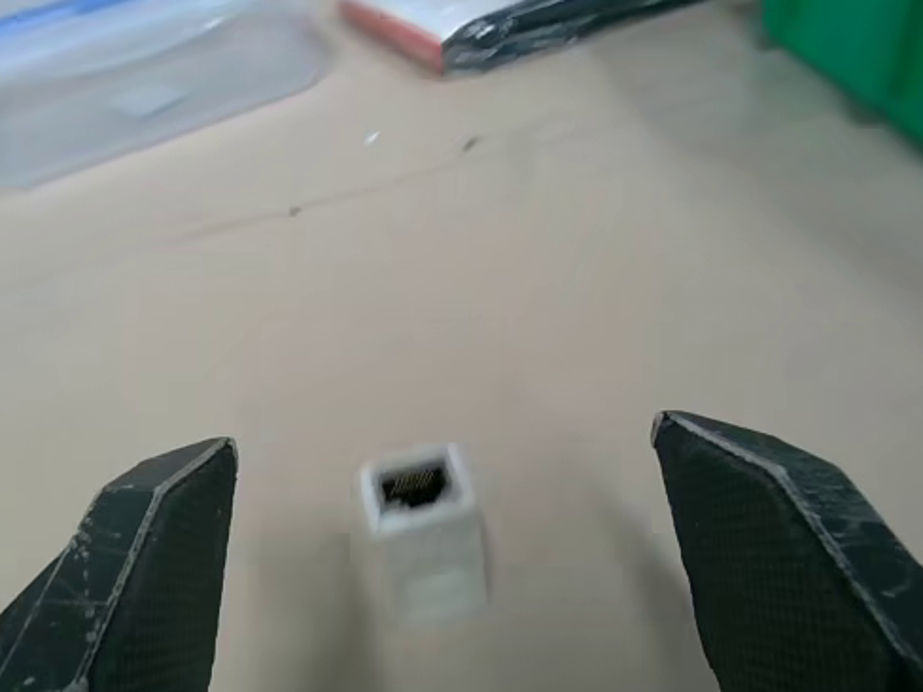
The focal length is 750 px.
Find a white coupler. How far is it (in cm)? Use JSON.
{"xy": [422, 528], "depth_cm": 12.1}
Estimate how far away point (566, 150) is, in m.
0.27
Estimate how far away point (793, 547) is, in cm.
6.8
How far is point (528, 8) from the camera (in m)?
0.30
